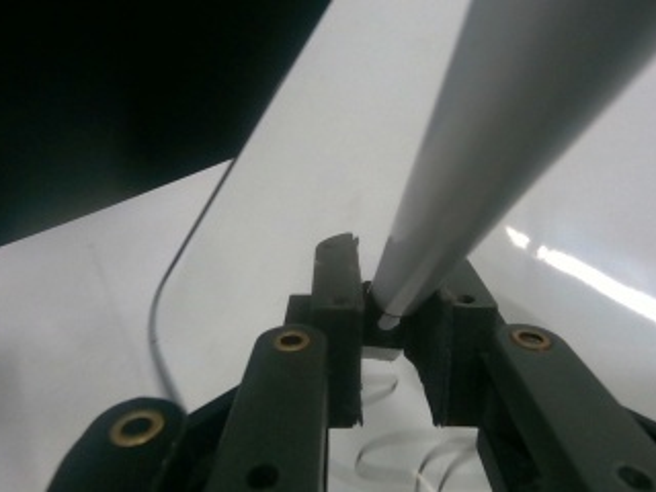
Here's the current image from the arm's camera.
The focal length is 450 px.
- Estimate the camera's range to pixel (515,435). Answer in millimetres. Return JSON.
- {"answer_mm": 66}
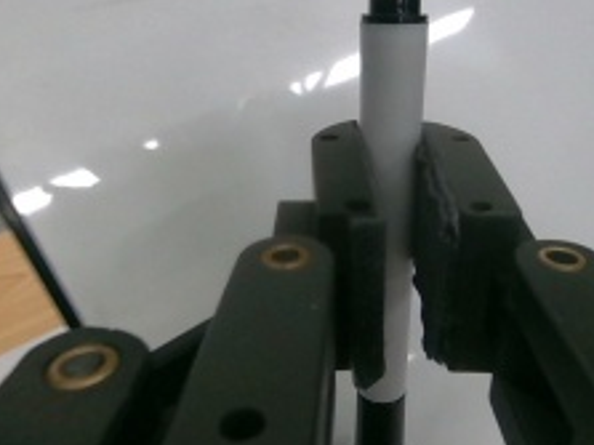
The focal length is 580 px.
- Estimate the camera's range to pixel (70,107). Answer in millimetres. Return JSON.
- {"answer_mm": 131}
